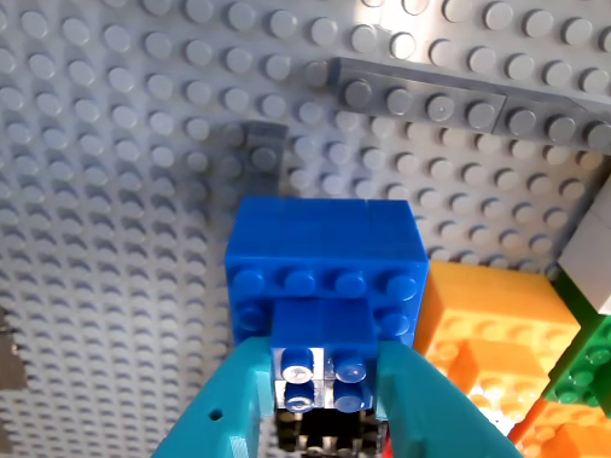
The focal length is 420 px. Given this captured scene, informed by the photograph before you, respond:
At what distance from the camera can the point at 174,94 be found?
0.087m

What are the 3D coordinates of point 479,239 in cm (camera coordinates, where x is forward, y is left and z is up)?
(10.3, -4.2, -0.3)

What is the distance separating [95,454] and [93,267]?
99mm

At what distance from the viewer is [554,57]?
0.082m

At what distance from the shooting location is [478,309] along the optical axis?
0.303ft

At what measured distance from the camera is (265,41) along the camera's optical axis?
0.267 feet

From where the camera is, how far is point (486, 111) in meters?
0.077

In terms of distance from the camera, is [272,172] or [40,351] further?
[40,351]

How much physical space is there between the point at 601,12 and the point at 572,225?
0.046 m

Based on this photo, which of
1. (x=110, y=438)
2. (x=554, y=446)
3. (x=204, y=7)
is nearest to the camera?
(x=204, y=7)

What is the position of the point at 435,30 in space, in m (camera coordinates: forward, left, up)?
(0.080, -0.024, 0.037)

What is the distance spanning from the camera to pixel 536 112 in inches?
3.09

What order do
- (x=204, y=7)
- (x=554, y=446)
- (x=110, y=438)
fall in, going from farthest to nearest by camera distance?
(x=110, y=438) > (x=554, y=446) > (x=204, y=7)

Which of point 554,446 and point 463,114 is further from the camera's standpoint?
point 554,446

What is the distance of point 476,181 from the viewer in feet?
0.311

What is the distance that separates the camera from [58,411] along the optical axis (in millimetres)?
150

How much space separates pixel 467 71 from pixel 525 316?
0.174 ft

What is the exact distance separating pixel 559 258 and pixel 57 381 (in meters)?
0.156

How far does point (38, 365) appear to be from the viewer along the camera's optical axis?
0.137 meters

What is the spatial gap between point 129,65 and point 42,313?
81 millimetres

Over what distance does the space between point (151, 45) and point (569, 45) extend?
0.260 ft

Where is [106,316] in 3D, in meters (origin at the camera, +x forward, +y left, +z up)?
(0.122, 0.058, -0.025)
